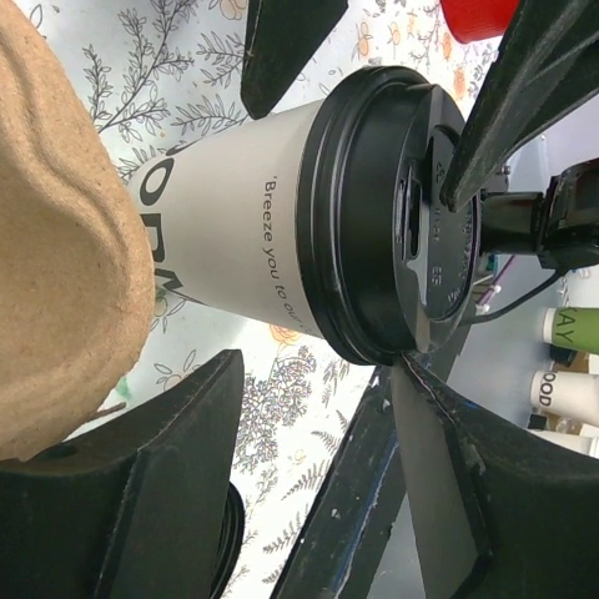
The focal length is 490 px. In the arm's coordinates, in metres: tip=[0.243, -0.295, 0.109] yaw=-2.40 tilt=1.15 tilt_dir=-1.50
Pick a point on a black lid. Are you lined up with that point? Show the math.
Black lid: at (387, 256)
Where the gripper would land, going straight down: (316, 363)
Gap right in the image: about -0.016 m, ignoring height (the point only appears right of the landing spot because of the viewpoint)
Gap up in the image: about 0.032 m
Image right, in the arm's axes = (cos(yaw), sin(yaw)) = (cos(-2.40), sin(-2.40)) = (-0.737, -0.675)
Image up, in the arm's axes = (-sin(yaw), cos(yaw)) = (0.675, -0.737)
Move = gap right * image right + gap up * image up = -0.016 * (-0.737, -0.675) + 0.032 * (0.675, -0.737) = (0.033, -0.013) m
New position = tip + move = (0.243, -0.295) + (0.033, -0.013) = (0.276, -0.308) m
Distance to move = sqrt(0.033^2 + (-0.013)^2) = 0.035 m
Lined up (within 0.02 m)? 0.035 >= 0.02, so no
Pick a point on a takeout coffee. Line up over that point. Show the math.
Takeout coffee: at (301, 219)
Where the gripper would land, going straight down: (316, 363)
Gap right in the image: about -0.024 m
Gap up in the image: about 0.041 m
Image right, in the arm's axes = (cos(yaw), sin(yaw)) = (cos(-2.40), sin(-2.40)) = (-0.737, -0.675)
Image up, in the arm's axes = (-sin(yaw), cos(yaw)) = (0.675, -0.737)
Move = gap right * image right + gap up * image up = -0.024 * (-0.737, -0.675) + 0.041 * (0.675, -0.737) = (0.045, -0.014) m
New position = tip + move = (0.243, -0.295) + (0.045, -0.014) = (0.288, -0.309) m
Distance to move = sqrt(0.045^2 + (-0.014)^2) = 0.047 m
Lined up before the move (within 0.02 m)? 0.047 >= 0.02, so no
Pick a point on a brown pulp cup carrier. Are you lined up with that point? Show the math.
Brown pulp cup carrier: at (44, 267)
Where the gripper would land, going straight down: (316, 363)
Gap right in the image: about -0.063 m
Gap up in the image: about 0.029 m
Image right, in the arm's axes = (cos(yaw), sin(yaw)) = (cos(-2.40), sin(-2.40)) = (-0.737, -0.675)
Image up, in the arm's axes = (-sin(yaw), cos(yaw)) = (0.675, -0.737)
Move = gap right * image right + gap up * image up = -0.063 * (-0.737, -0.675) + 0.029 * (0.675, -0.737) = (0.066, 0.021) m
New position = tip + move = (0.243, -0.295) + (0.066, 0.021) = (0.309, -0.274) m
Distance to move = sqrt(0.066^2 + 0.021^2) = 0.069 m
Lined up (within 0.02 m)? 0.069 >= 0.02, so no
